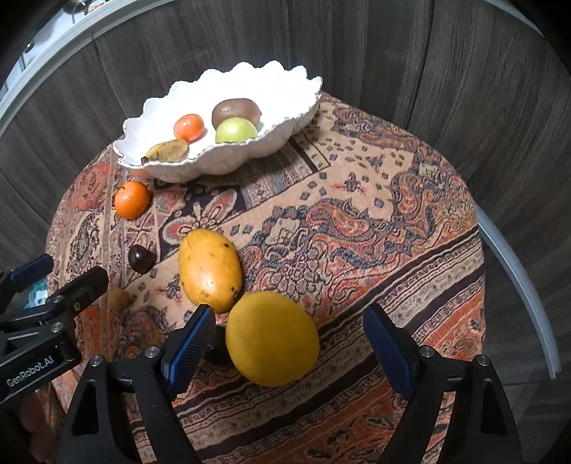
<question>Between the spot at 444,252 and the mango at 210,270, what's closest to the camera?</question>
<answer>It looks like the mango at 210,270 is nearer.</answer>
<question>Which is closest to the camera between the big yellow citrus at 272,338 and the white scalloped bowl at 286,89?</question>
<answer>The big yellow citrus is nearer.</answer>
<question>What distance separates the dark plum at 141,260 from the camera?</question>
<answer>It's 17.3 cm away.</answer>
